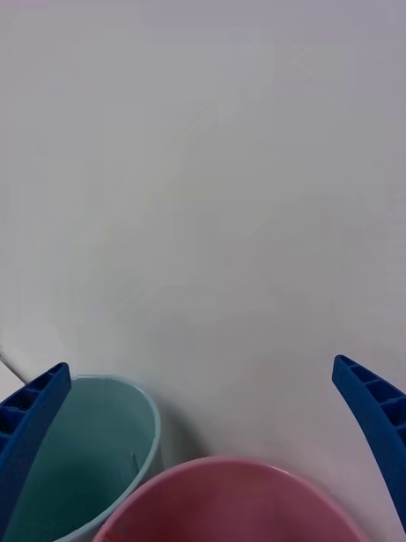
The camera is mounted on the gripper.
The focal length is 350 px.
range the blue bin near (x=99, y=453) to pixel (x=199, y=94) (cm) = 34.6
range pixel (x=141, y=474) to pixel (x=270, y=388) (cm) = 11.1
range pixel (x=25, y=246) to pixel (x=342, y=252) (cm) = 40.6
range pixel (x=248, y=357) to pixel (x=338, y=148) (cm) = 14.6
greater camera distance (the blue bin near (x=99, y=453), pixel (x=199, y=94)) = blue bin near (x=99, y=453)
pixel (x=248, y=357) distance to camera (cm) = 24.2
